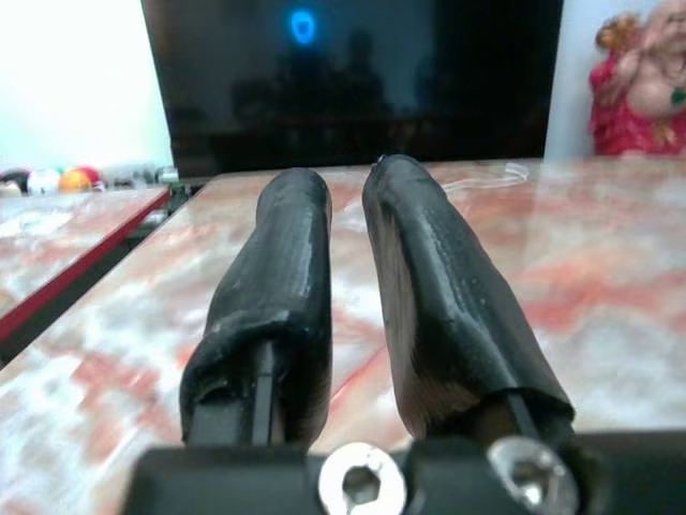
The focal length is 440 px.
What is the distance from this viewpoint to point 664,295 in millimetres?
385

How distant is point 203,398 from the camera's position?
70 mm

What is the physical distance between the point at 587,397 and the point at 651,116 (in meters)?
1.019

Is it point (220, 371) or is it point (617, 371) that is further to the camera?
point (617, 371)

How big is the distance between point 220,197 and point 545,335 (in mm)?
619

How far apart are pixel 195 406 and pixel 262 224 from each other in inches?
1.26

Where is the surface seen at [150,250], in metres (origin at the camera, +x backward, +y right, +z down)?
(-0.582, -0.255, -0.004)

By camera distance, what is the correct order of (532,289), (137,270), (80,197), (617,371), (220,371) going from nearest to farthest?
(220,371) → (617,371) → (532,289) → (137,270) → (80,197)

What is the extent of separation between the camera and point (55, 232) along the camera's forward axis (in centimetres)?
68.6

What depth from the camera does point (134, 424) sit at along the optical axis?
281 mm

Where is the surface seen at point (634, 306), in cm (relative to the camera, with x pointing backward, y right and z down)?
(-37.1, 25.2, 4.5)

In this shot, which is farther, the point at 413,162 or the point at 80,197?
the point at 80,197

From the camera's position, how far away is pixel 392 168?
0.092 metres

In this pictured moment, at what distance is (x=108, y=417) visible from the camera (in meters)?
0.289

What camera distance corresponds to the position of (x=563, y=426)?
0.225 ft

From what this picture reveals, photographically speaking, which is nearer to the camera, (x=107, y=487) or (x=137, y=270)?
(x=107, y=487)

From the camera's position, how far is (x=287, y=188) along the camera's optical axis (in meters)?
0.086

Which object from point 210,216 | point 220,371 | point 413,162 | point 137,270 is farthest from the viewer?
point 210,216

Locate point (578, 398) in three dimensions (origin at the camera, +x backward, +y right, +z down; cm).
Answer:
(-27.3, 15.0, 9.2)

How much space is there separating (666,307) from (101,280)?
571 mm

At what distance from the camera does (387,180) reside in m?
0.088

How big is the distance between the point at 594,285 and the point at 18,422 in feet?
1.562

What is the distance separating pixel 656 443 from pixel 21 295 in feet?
1.882
